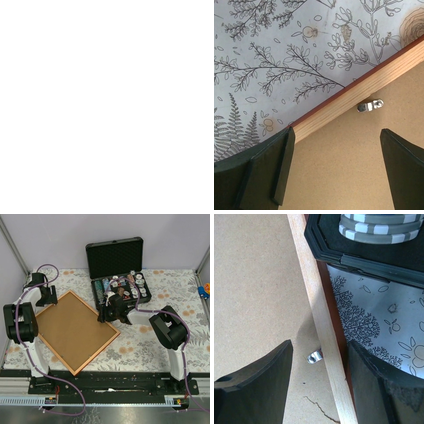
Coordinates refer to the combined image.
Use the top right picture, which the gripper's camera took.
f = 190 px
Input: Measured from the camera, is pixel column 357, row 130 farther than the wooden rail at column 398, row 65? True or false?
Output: true
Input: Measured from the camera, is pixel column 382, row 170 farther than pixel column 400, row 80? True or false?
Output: true
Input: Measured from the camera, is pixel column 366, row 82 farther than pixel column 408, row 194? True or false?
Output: true
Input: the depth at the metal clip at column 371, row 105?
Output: about 16.3 centimeters
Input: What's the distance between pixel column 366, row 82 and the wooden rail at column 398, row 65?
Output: about 2.8 centimeters
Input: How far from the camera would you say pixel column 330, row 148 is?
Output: about 18.5 centimeters
